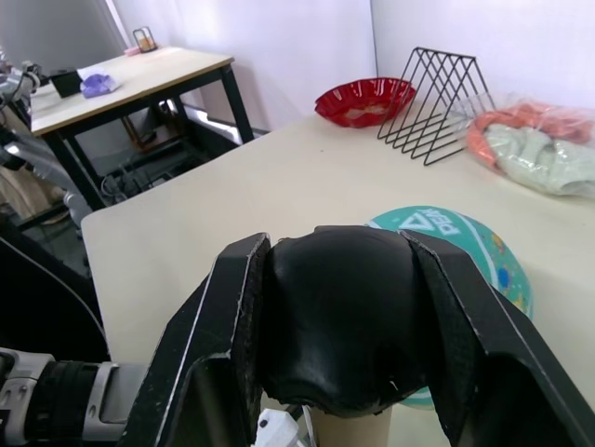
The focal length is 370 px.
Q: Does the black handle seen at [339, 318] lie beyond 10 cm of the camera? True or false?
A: false
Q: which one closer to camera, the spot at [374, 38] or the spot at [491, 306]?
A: the spot at [491, 306]
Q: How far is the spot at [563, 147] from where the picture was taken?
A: 53.6 cm
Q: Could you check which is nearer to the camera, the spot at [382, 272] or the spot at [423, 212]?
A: the spot at [382, 272]
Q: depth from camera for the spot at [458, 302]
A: 6.5 cm
